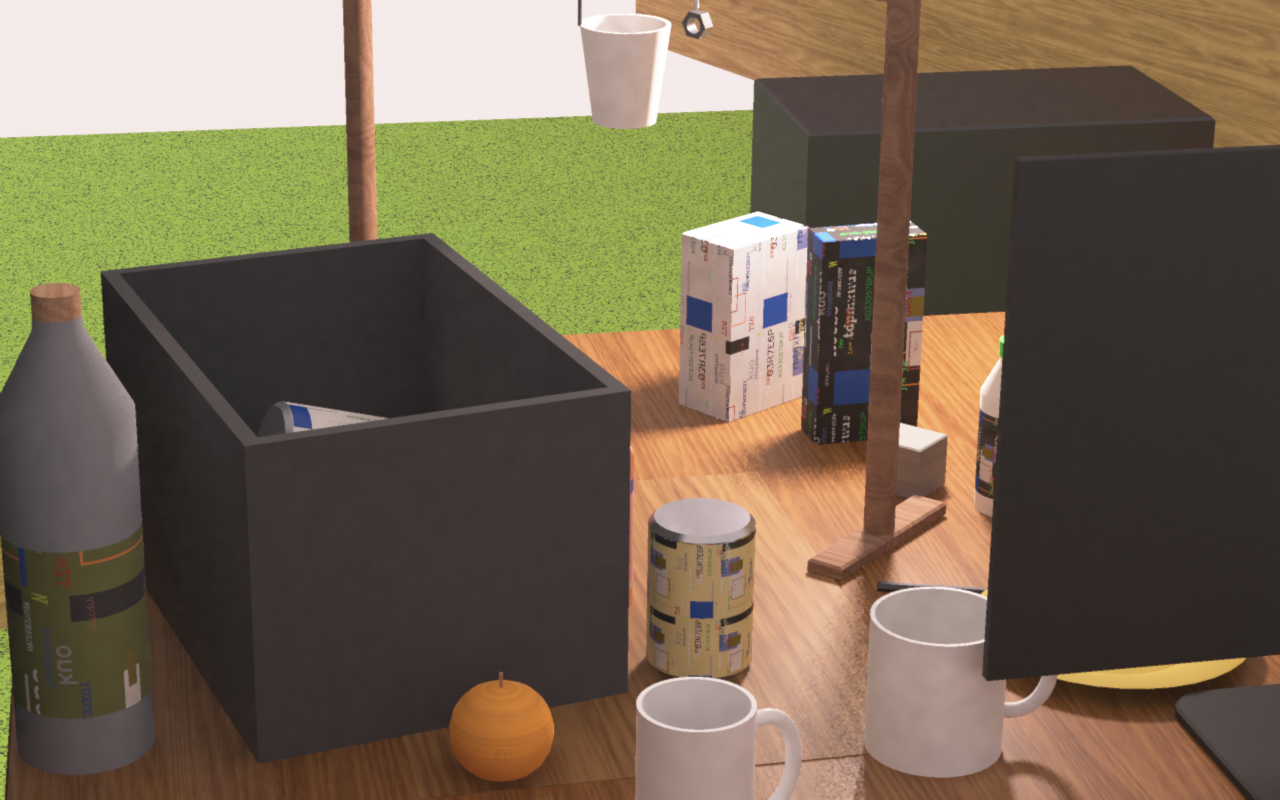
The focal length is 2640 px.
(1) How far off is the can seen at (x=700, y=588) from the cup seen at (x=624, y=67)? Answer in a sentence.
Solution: Measured point to point, the cup seen at (x=624, y=67) and the can seen at (x=700, y=588) are 0.47 meters apart.
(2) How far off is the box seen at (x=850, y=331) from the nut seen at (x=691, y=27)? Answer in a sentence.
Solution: Measured point to point, the nut seen at (x=691, y=27) and the box seen at (x=850, y=331) are 0.33 meters apart.
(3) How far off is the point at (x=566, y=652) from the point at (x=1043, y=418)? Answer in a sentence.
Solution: Measured point to point, the point at (x=1043, y=418) and the point at (x=566, y=652) are 0.38 meters apart.
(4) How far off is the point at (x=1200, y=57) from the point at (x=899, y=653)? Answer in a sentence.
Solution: Measured point to point, the point at (x=899, y=653) and the point at (x=1200, y=57) are 4.09 meters apart.
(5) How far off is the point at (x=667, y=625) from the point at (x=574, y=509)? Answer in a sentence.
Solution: Measured point to point, the point at (x=574, y=509) and the point at (x=667, y=625) are 0.12 meters apart.
